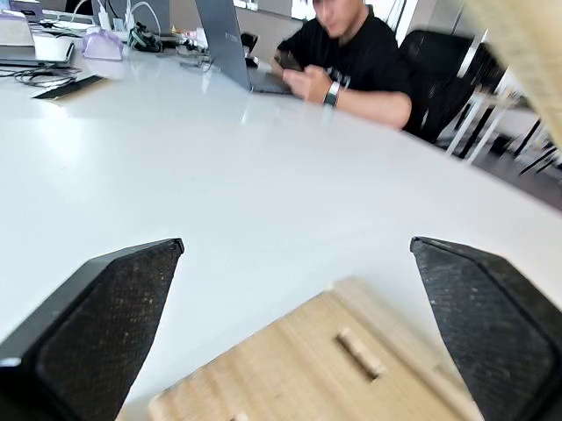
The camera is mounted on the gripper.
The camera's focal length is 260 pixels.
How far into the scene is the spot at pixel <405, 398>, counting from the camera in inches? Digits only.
6.6
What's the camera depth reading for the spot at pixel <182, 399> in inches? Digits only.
5.5
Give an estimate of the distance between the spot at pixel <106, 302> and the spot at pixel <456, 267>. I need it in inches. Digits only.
3.5
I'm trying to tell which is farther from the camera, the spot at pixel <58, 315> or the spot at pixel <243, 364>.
spot at pixel <243, 364>
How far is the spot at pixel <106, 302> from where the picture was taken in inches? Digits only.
2.4
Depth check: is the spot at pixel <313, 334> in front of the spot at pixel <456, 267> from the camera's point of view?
No
